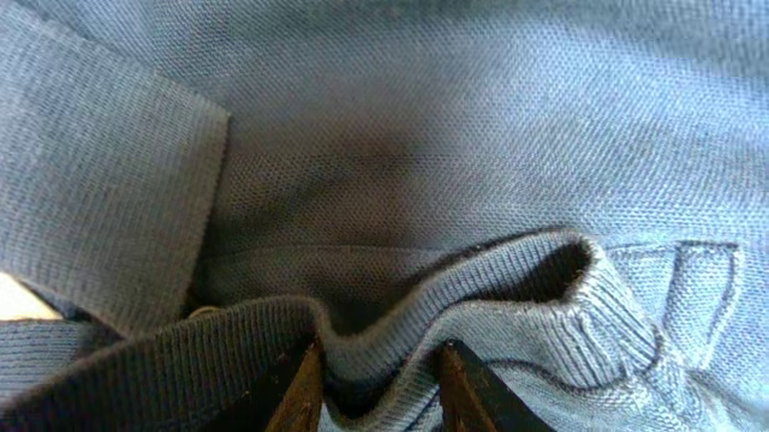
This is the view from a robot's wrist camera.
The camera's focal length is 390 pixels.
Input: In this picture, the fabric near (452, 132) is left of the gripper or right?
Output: Right
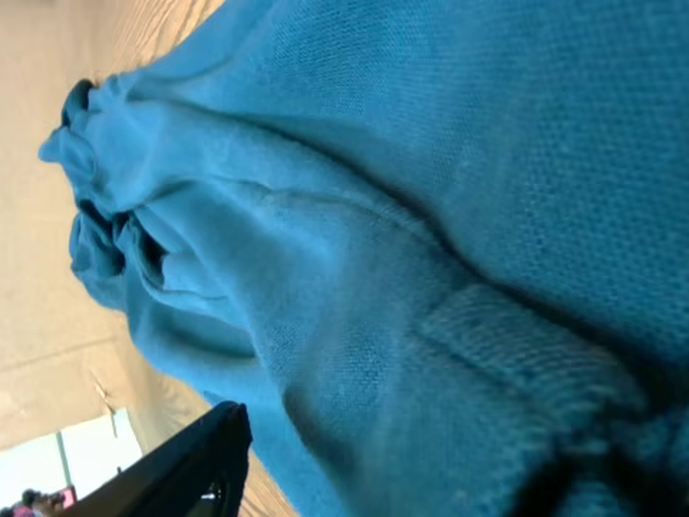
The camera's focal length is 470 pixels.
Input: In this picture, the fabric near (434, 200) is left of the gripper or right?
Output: Right
